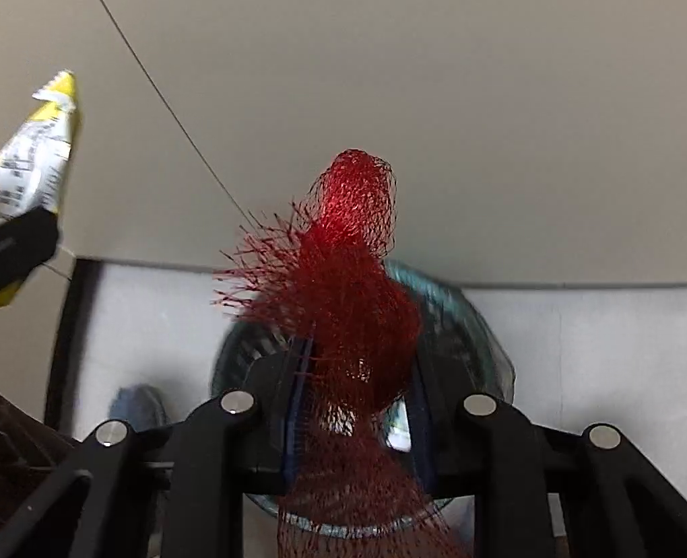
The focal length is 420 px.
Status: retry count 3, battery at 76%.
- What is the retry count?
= The retry count is 3.
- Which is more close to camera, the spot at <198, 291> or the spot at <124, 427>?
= spot at <124, 427>
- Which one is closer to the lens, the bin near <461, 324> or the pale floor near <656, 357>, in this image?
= bin
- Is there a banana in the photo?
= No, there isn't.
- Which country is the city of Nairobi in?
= Nairobi is in Kenya.
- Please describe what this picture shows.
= A black gripper holds a red mesh net over a round bin on a pale floor, with a yellow and white wrapper held by something black off to the left.
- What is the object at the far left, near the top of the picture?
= It is a yellow and white wrapper or packet with dark printing on it.
